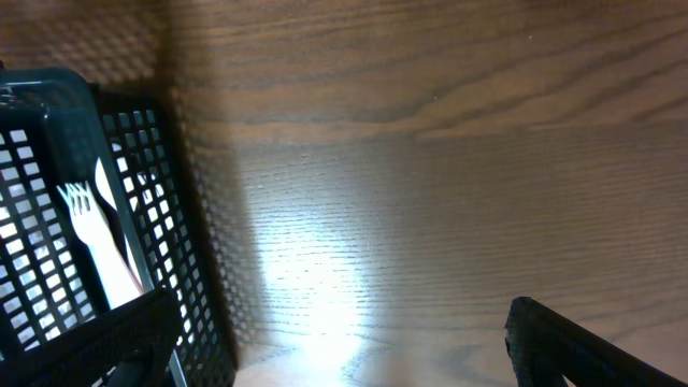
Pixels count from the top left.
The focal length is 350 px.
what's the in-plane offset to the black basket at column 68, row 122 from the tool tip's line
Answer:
left 8.2 inches, up 0.4 inches
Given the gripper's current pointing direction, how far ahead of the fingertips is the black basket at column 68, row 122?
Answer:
7.4 inches
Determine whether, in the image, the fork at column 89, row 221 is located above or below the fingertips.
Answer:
above
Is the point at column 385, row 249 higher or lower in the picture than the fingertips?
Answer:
higher
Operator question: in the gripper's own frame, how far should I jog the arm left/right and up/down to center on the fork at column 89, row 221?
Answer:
left 7.8 inches, down 2.5 inches
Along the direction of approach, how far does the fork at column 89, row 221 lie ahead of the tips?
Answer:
6.5 inches
